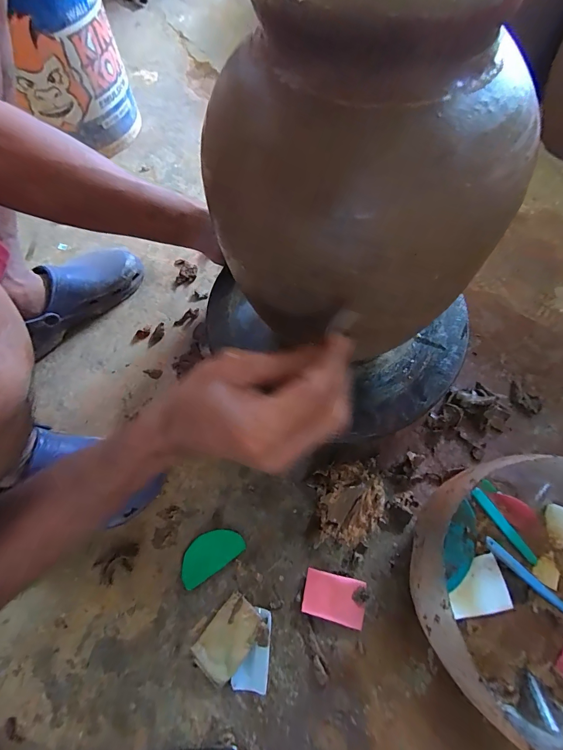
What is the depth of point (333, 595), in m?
0.397
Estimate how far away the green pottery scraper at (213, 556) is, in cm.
42.9
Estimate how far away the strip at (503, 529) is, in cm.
41.4
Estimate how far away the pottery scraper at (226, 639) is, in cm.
39.1
